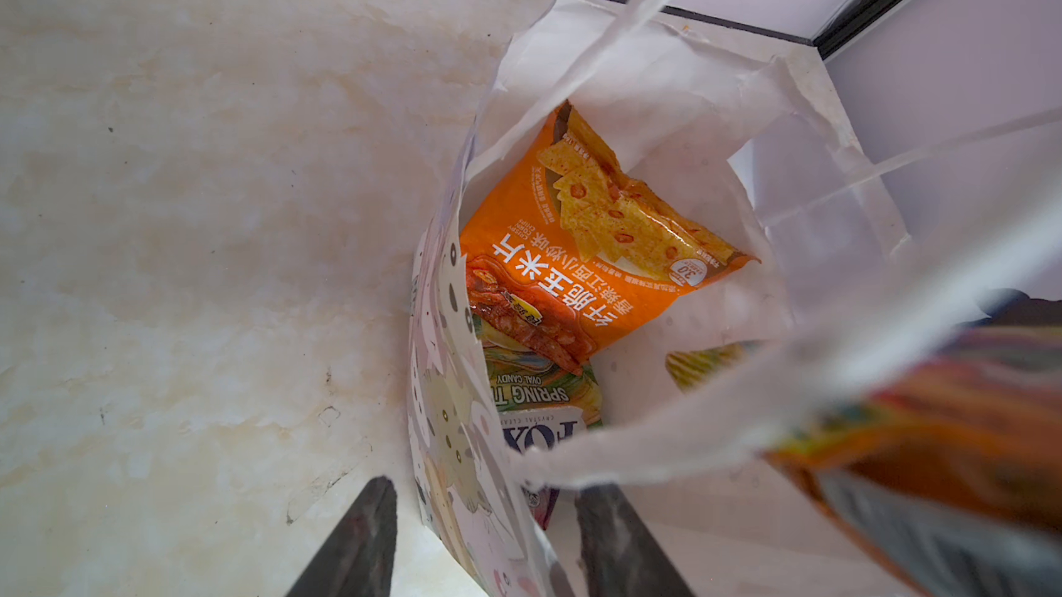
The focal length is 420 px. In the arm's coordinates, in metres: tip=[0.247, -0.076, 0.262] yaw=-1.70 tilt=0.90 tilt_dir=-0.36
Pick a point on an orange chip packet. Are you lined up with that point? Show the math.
Orange chip packet: pixel (585, 254)
Where the gripper would land if lowered vertically: (386, 468)
Error right in the picture ≈ 0.091 m
Error up in the picture ≈ 0.110 m
Picture right, in the arm's axes = (cos(yaw), sin(yaw)) = (cos(-1.70), sin(-1.70)) = (-0.129, -0.992)
Picture up, in the arm's axes = (-sin(yaw), cos(yaw)) = (0.992, -0.129)
Move = error right · picture right + error up · picture up = 0.091 · (-0.129, -0.992) + 0.110 · (0.992, -0.129) = (0.097, -0.104) m
New position = tip + move = (0.247, -0.076) + (0.097, -0.104) = (0.344, -0.180) m
Distance to move = √(0.097² + (-0.104)²) = 0.142 m
Lined up (within 0.02 m)? 0.142 ≥ 0.02, so no
